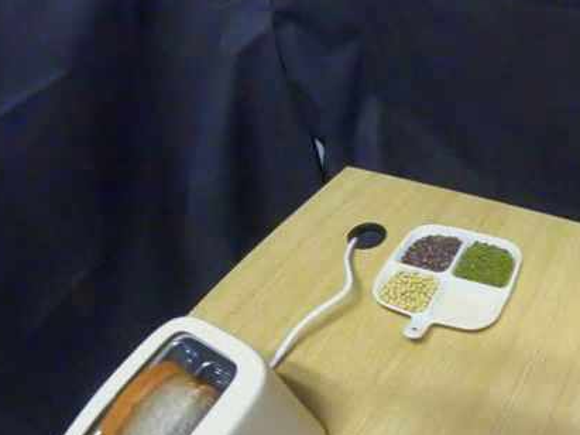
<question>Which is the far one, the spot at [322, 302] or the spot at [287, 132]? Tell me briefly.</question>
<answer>The spot at [287, 132] sits farther back.</answer>
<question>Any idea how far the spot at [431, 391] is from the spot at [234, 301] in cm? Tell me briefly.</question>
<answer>Around 29.7 centimeters.</answer>
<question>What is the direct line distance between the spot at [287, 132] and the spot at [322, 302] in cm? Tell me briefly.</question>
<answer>That's roughly 55.4 centimeters.</answer>
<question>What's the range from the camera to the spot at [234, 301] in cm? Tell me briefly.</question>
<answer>Depth: 61.1 centimeters.</answer>
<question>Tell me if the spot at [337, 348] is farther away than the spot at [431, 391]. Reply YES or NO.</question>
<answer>YES</answer>
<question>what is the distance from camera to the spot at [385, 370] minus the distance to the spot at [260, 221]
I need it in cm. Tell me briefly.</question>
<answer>Something like -64.9 centimeters.</answer>
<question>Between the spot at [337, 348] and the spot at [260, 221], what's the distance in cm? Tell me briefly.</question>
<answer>I get 63.6 centimeters.</answer>
